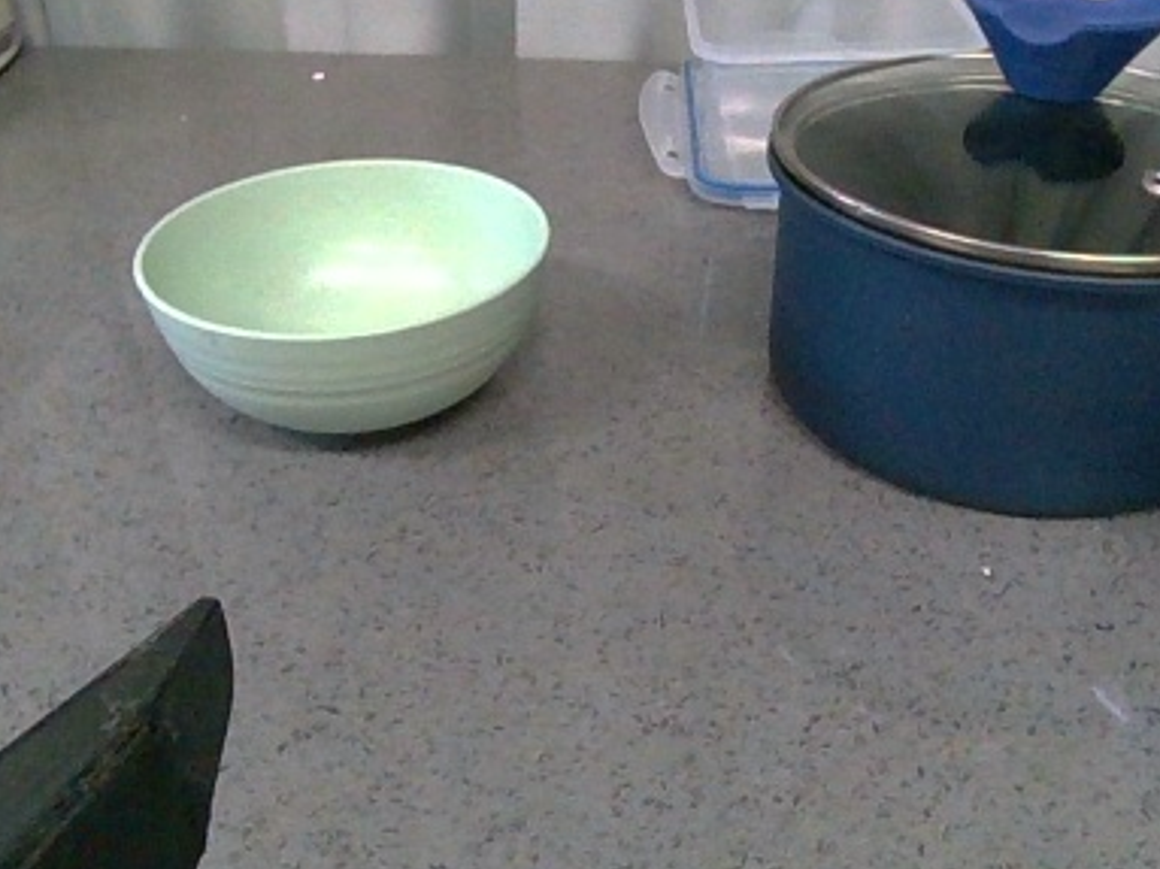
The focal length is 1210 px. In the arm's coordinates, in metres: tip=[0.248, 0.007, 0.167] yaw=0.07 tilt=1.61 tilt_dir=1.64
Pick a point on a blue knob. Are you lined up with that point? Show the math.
Blue knob: pixel (1073, 25)
Where the gripper would land if lowered vertically: below the image
Gap right in the image ≈ 0.125 m
Gap up in the image ≈ 0.267 m
Image right, in the arm's axes = (cos(yaw), sin(yaw)) = (cos(0.07), sin(0.07)) = (0.998, 0.070)
Image up, in the arm's axes = (-sin(yaw), cos(yaw)) = (-0.070, 0.998)
Move = gap right × image right + gap up × image up = 0.125 × (0.998, 0.070) + 0.267 × (-0.070, 0.998) = (0.106, 0.275) m
New position = tip + move = (0.248, 0.007) + (0.106, 0.275) = (0.354, 0.282) m
Length of the move = √(0.106² + 0.275²) = 0.295 m
Lined up (within 0.02 m)? 0.295 ≥ 0.02, so no
